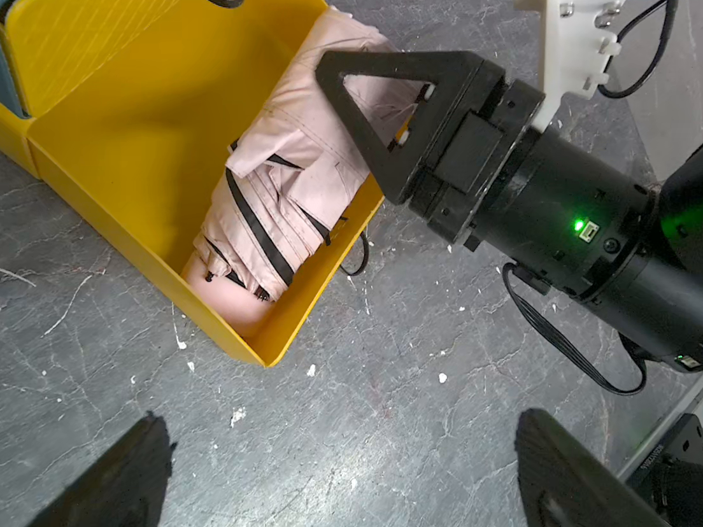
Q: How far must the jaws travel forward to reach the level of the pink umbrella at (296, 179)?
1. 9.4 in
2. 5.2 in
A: 2.
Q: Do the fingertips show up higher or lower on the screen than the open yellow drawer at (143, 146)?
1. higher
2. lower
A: 2.
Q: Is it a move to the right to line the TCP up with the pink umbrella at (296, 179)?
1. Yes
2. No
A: 2.
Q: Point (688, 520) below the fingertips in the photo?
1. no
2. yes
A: 2.
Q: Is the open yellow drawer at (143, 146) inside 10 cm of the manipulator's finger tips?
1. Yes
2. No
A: 2.
